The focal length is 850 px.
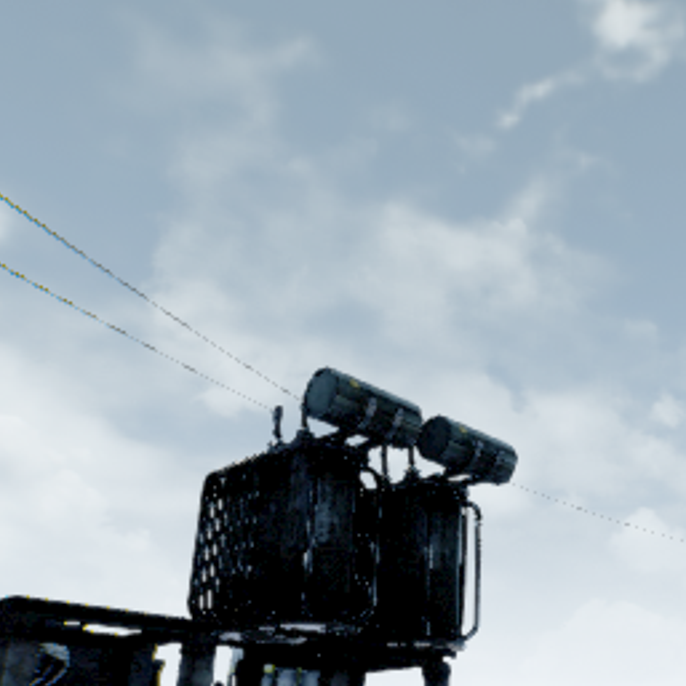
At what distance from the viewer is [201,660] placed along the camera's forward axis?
11022mm

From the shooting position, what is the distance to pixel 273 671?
69.1m

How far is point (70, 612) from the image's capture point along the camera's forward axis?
1044cm

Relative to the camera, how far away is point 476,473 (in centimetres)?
1478

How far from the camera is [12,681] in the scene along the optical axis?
31.7 feet

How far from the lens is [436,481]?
14.7 meters
